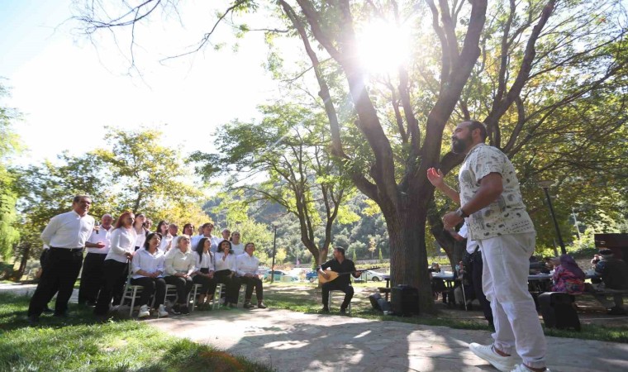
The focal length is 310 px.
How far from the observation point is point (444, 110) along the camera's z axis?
694 cm

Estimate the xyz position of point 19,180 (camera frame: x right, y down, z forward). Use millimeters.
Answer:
(-18848, -344, 19656)

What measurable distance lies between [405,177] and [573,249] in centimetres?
4040

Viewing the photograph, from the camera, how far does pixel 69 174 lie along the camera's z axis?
66.8 ft

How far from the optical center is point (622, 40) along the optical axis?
30.4ft

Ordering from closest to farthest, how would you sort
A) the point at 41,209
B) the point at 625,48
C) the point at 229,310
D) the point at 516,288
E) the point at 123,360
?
the point at 516,288 < the point at 123,360 < the point at 229,310 < the point at 625,48 < the point at 41,209

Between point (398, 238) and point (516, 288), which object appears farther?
point (398, 238)

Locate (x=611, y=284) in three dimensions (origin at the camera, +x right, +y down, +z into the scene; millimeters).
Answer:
(7422, 2467, 7676)

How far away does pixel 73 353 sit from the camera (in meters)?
2.93

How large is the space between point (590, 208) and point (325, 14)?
669 inches

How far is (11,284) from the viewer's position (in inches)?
682

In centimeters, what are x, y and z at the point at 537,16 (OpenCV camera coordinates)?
(689, -521, 948)

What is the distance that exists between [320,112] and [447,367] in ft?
47.2

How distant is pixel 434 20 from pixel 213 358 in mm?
8511

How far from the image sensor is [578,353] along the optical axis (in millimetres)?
2781

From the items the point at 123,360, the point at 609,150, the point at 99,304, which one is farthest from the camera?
the point at 609,150

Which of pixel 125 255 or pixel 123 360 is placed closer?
pixel 123 360

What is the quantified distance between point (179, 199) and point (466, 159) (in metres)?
22.9

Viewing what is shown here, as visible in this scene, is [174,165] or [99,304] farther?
[174,165]

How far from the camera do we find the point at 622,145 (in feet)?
38.9

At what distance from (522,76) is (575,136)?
20.4 ft

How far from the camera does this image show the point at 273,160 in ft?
57.9

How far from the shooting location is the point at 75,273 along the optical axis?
5.17 m
